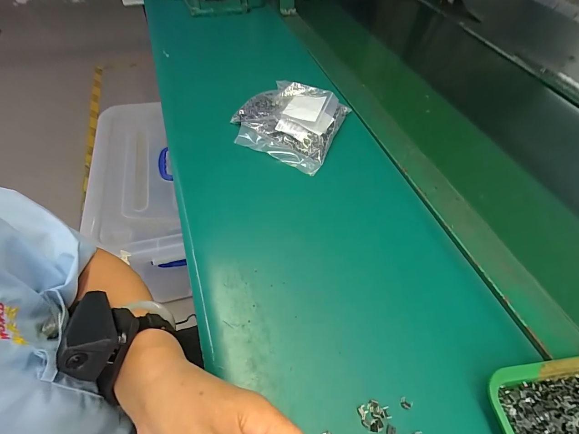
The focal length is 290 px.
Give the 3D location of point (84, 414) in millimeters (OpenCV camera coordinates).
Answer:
(-146, 141, 207)

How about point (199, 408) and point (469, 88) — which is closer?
point (199, 408)

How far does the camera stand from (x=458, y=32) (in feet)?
3.209

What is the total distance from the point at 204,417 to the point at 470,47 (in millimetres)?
1351

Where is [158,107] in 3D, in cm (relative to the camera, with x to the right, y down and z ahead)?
(-45.7, -38.1, 101.4)

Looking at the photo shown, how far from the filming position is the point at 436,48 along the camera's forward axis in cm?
102.7

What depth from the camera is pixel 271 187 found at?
17.84 inches

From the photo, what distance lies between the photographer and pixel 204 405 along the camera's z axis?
179 millimetres

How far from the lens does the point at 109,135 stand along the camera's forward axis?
0.877 metres

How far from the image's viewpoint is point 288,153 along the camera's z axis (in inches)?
16.03

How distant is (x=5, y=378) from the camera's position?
16.9cm

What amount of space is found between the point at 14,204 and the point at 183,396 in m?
0.221

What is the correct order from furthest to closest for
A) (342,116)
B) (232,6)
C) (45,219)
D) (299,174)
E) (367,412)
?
1. (232,6)
2. (342,116)
3. (299,174)
4. (45,219)
5. (367,412)

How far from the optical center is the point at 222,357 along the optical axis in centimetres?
25.7

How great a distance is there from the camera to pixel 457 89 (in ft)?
3.998

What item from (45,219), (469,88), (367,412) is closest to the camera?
(367,412)

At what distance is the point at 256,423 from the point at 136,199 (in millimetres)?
745

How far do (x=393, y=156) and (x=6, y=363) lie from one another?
444 mm

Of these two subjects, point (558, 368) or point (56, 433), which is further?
point (558, 368)

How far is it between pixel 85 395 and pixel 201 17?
2.379ft

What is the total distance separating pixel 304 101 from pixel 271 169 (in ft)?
0.375

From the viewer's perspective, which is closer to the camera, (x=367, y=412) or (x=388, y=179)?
(x=367, y=412)

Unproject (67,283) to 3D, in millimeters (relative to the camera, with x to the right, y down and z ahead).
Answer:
(-189, 56, 248)
